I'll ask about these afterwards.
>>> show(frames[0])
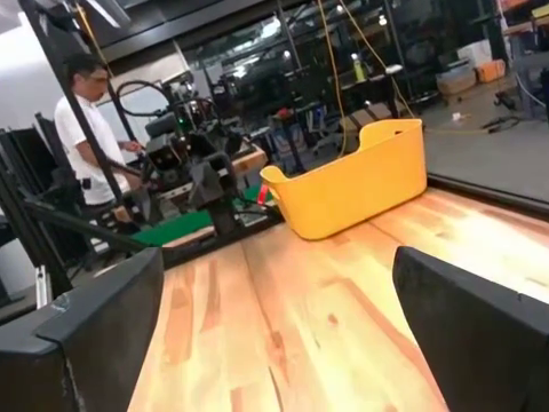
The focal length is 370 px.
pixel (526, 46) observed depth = 146.8 inches
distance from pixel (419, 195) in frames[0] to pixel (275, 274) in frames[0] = 11.1 inches
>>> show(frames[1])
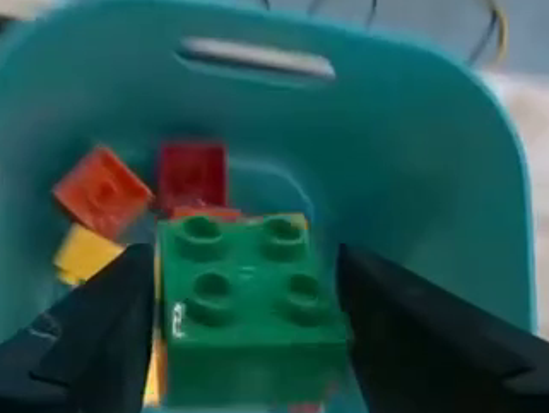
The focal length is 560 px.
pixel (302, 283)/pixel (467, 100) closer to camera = pixel (302, 283)
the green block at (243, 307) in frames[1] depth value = 3.8 inches
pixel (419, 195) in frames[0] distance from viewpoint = 25.5 inches
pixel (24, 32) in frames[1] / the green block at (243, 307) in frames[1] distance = 4.3 inches
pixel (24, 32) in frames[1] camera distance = 6.0 inches
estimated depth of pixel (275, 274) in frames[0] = 22.6 inches
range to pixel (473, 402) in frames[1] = 2.7 inches
